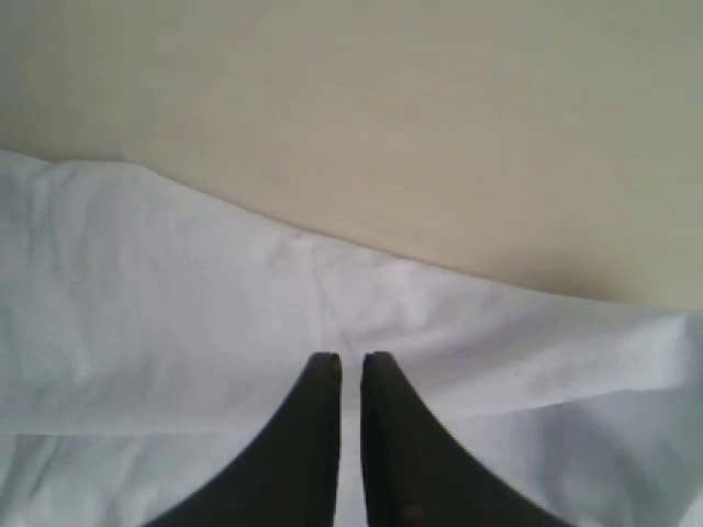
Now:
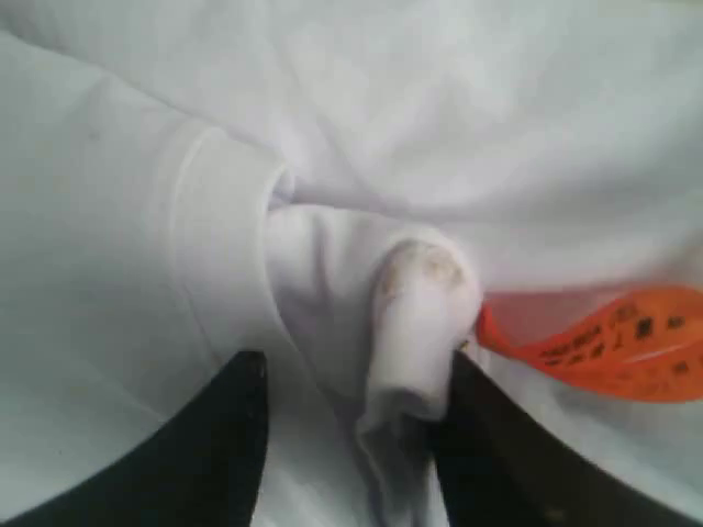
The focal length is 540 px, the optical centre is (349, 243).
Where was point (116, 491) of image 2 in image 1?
on the gripper
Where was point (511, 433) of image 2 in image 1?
on the gripper
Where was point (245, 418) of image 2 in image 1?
on the gripper
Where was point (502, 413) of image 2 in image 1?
on the gripper
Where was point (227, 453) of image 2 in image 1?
on the gripper
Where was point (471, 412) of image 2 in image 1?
on the gripper
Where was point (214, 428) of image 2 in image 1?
on the gripper
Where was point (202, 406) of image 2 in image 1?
on the gripper
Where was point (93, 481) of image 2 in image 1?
on the gripper
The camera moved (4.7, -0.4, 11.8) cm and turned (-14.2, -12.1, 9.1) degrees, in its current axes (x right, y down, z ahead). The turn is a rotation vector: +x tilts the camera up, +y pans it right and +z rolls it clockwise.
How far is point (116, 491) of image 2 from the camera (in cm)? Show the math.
Match in image 1: it moves with the camera, so can't triangulate
Estimated depth ≈ 6.7 cm
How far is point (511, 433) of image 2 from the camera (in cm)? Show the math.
Match in image 1: it moves with the camera, so can't triangulate
Estimated depth ≈ 8.4 cm
